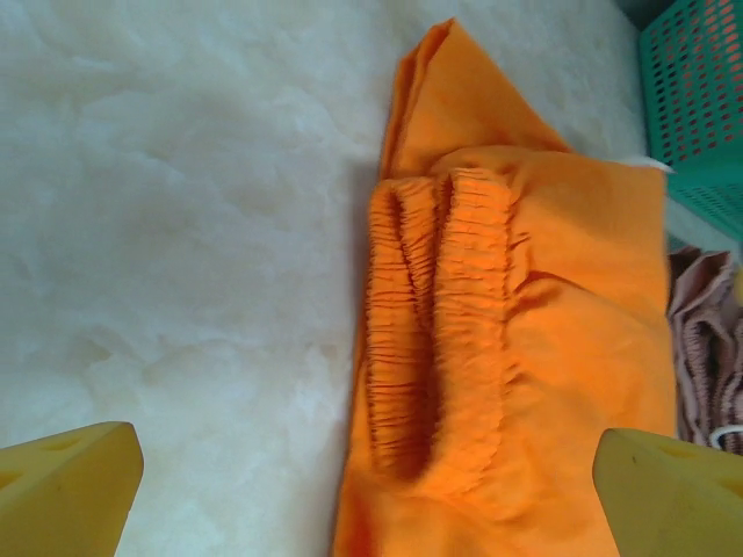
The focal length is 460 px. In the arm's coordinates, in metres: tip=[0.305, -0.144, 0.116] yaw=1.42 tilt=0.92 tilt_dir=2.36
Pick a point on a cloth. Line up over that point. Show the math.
Cloth: at (514, 339)
Spot straight below the gripper: (200, 423)
Gap right in the image ~ 0.136 m
Gap up in the image ~ 0.039 m
Image right, in the arm's axes = (cos(yaw), sin(yaw)) = (cos(1.42), sin(1.42)) = (0.150, 0.989)
Image up, in the arm's axes = (-sin(yaw), cos(yaw)) = (-0.989, 0.150)
Move = gap right * image right + gap up * image up = 0.136 * (0.150, 0.989) + 0.039 * (-0.989, 0.150) = (-0.018, 0.140) m
New position = tip + move = (0.305, -0.144) + (-0.018, 0.140) = (0.287, -0.004) m
Distance to move = sqrt((-0.018)**2 + 0.140**2) = 0.141 m
Lined up to begin with (within 0.02 m)? 0.141 >= 0.02, so no
